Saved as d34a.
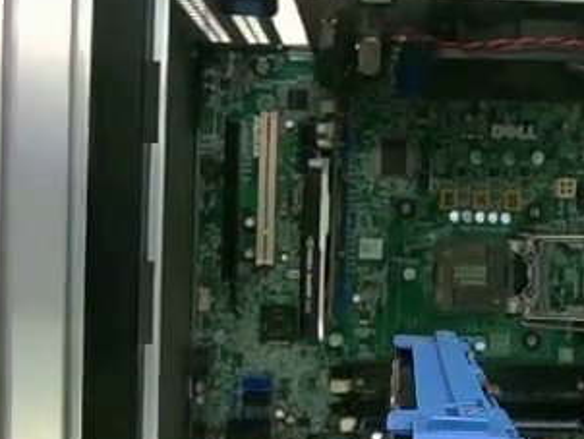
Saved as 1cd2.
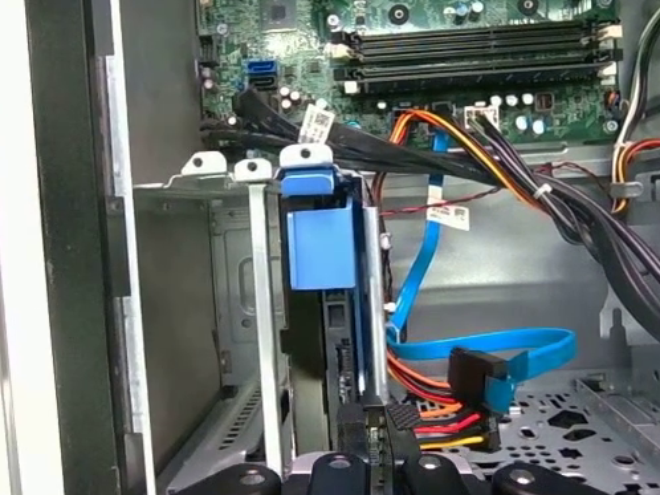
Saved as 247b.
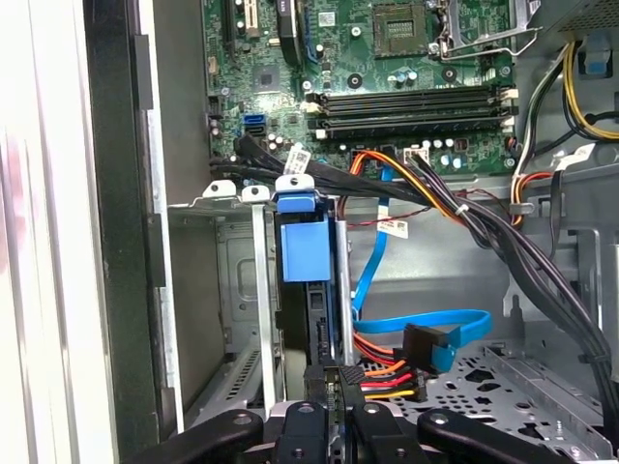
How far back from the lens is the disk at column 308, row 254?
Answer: 17.3 centimeters.
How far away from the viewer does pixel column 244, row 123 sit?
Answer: 30.5 centimeters.
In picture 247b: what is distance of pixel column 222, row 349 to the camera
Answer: 31.6 centimeters.
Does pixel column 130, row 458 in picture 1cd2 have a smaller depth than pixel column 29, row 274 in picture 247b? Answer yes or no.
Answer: Yes.
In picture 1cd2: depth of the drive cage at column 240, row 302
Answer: 33.5 centimeters.
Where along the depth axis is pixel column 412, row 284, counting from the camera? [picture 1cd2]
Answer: 26.3 centimeters.
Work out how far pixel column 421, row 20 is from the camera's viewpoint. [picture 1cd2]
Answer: 30.2 centimeters.
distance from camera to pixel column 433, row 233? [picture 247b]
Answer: 32.7 centimeters.
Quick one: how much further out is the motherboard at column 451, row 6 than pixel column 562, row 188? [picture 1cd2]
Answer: 4.8 centimeters.
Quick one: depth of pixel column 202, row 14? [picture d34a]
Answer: 38.2 centimeters.
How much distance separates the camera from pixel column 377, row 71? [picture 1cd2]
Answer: 29.8 centimeters.
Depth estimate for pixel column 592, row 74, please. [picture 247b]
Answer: 30.7 centimeters.
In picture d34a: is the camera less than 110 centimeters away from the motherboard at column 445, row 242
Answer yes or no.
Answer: Yes.
